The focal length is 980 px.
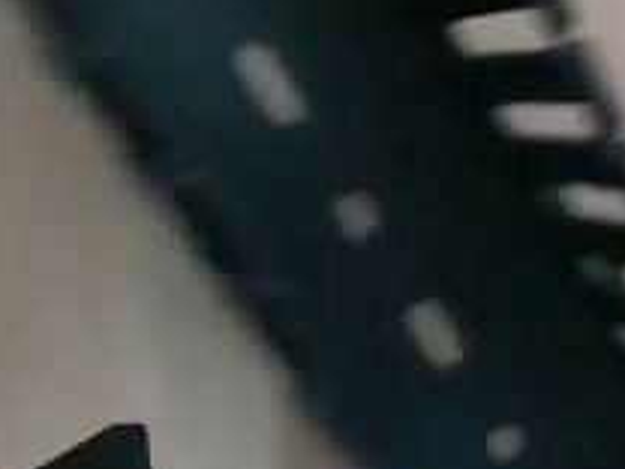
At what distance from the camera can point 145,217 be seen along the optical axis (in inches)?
5.73

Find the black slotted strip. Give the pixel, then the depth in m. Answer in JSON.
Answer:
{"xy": [470, 260], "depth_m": 0.158}

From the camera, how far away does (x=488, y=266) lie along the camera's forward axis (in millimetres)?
160

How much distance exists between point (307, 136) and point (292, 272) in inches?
0.81

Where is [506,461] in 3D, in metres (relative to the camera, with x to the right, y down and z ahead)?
(0.033, 0.039, 0.165)

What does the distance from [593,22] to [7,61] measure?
0.311ft

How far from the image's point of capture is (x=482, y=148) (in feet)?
0.514

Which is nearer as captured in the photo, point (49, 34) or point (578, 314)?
point (49, 34)

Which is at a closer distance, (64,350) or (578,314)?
(64,350)

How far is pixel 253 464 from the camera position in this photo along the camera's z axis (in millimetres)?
155

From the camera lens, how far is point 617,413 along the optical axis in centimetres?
17.1

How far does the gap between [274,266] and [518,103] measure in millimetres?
47

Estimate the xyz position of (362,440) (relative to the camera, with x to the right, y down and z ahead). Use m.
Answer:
(0.008, 0.034, 0.157)

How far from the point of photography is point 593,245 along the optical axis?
0.164 meters

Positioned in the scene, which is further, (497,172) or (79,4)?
(497,172)

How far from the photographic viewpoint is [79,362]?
14.5 cm

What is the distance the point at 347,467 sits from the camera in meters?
0.160

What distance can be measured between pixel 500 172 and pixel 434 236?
0.015 metres
